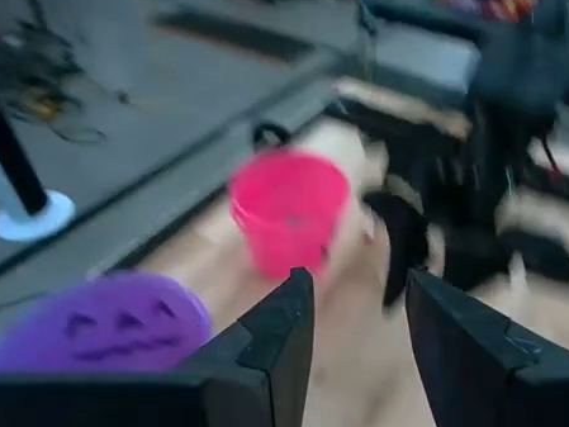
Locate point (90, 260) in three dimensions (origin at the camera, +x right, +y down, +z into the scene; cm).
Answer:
(-75.9, 18.6, 169.7)

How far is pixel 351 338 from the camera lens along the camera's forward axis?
477mm

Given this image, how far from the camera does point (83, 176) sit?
2.104m

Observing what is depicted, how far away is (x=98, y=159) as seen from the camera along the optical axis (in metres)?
2.212

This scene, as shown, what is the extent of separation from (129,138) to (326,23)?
2.276 metres

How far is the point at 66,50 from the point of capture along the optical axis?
9.899ft

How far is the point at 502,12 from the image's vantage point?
2.951 feet

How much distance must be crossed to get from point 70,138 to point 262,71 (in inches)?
52.95

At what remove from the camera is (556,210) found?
63.8 cm

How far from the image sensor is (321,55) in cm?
323.0

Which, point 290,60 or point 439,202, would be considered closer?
point 439,202

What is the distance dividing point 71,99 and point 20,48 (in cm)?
54.4

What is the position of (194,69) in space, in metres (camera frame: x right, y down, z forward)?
(-0.633, -1.034, 3.008)

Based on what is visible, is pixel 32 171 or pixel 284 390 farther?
pixel 32 171

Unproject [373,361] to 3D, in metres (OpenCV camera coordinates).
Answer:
(0.101, 0.168, 0.455)

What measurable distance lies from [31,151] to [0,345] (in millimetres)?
2252

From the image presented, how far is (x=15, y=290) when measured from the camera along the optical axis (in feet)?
5.233

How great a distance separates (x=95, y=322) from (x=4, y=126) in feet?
4.889

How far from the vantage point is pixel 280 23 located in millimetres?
3702

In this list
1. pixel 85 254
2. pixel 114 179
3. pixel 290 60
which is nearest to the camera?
pixel 85 254

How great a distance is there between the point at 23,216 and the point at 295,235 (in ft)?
5.673

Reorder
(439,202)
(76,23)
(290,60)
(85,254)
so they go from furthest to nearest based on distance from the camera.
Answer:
(76,23) > (290,60) > (85,254) > (439,202)
